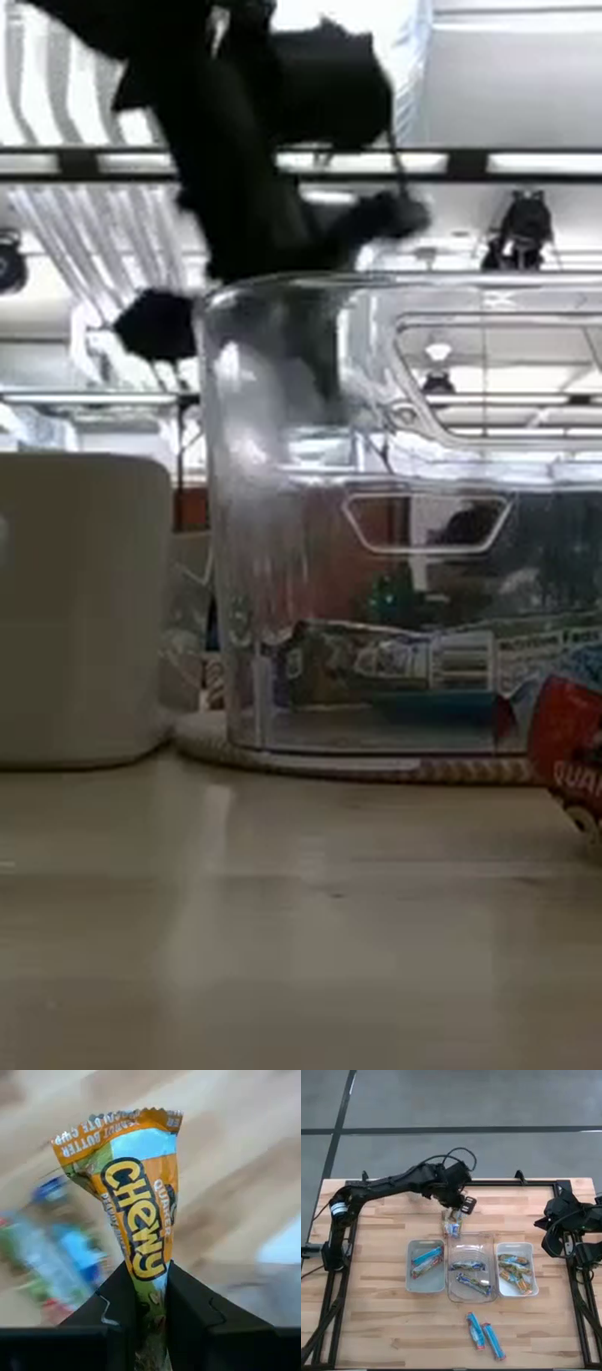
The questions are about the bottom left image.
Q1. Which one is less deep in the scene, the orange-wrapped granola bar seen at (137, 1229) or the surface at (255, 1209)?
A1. The orange-wrapped granola bar seen at (137, 1229).

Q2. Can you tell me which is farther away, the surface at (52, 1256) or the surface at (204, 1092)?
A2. The surface at (204, 1092).

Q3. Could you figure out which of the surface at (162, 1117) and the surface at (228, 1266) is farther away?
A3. The surface at (228, 1266).

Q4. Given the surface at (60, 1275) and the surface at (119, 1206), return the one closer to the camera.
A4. The surface at (119, 1206).

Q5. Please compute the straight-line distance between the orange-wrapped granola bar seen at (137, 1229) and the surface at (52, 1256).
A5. 7.3 inches.

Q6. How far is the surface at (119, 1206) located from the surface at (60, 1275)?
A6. 7.2 inches.

